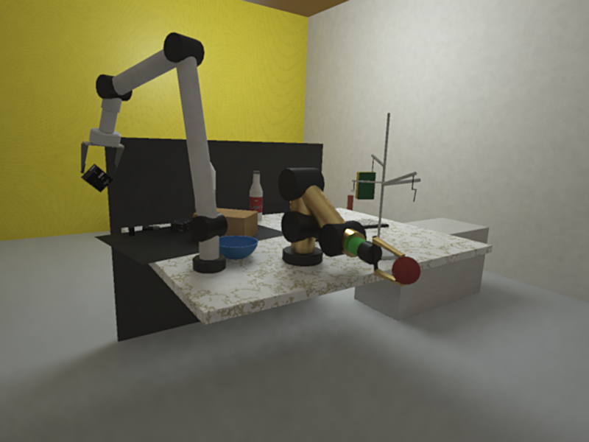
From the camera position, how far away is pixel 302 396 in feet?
4.92

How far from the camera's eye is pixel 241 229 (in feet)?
4.62

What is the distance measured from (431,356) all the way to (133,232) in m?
1.45

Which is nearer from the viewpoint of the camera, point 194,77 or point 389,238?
point 194,77

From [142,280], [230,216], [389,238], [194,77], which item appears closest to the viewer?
[194,77]

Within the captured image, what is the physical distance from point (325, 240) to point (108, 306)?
167.2 centimetres

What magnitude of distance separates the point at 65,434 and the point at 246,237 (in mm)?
891

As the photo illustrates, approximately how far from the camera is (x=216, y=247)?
42.79 inches

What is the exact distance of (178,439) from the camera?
126.6 centimetres

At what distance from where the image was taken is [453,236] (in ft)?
5.30

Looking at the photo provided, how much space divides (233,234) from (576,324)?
2.10 metres

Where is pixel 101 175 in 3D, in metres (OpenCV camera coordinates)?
(-0.668, -0.156, 1.311)

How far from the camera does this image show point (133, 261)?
181.5 cm

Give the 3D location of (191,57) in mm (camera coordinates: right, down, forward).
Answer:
(-275, -439, 1017)

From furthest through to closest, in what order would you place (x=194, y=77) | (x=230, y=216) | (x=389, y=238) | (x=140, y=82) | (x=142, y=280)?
1. (x=142, y=280)
2. (x=389, y=238)
3. (x=230, y=216)
4. (x=140, y=82)
5. (x=194, y=77)

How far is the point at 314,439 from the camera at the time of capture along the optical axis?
1.29 meters

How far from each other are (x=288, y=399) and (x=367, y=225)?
79.9 cm

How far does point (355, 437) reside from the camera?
4.276 ft

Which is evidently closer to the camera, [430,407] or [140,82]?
[140,82]

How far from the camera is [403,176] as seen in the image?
1141 mm

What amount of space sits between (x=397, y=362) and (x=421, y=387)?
0.631 feet

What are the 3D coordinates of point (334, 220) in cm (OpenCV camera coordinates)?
(11.9, -0.1, 112.6)
